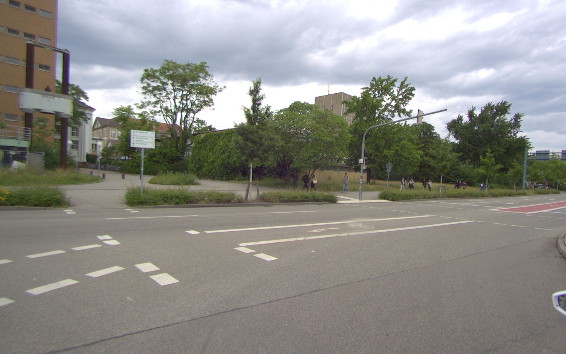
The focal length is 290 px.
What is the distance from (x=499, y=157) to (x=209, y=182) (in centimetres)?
6331

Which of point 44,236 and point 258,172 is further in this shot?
point 258,172

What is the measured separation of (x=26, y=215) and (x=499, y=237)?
14.9m

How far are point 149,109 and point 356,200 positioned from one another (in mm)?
37280

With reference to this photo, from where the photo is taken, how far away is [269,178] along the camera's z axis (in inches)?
1253

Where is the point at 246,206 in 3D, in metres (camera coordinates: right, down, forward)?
(-2.02, 1.36, 15.13)

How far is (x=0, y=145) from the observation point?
18726 mm

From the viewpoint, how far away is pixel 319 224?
32.8 feet

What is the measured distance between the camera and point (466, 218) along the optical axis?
1311cm

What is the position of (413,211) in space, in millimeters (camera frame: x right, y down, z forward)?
(6805, 1641, 15430)

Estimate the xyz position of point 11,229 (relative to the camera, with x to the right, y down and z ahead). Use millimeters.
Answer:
(-6935, 1230, 7357)

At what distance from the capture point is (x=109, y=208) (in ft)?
40.0

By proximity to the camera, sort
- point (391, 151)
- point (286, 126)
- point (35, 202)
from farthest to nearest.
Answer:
point (391, 151)
point (286, 126)
point (35, 202)

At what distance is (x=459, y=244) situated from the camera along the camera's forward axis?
7.31m

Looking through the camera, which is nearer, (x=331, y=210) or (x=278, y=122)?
(x=331, y=210)

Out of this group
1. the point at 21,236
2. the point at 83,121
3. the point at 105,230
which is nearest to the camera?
the point at 21,236

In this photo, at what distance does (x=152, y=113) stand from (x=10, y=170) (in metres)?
29.5

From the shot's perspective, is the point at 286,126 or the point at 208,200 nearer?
the point at 208,200

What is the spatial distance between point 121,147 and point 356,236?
4958cm

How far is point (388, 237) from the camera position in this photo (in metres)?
7.99

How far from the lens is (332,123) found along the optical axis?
28.0m

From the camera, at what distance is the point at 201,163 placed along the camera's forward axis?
123 feet

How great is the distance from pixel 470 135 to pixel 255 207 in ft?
219
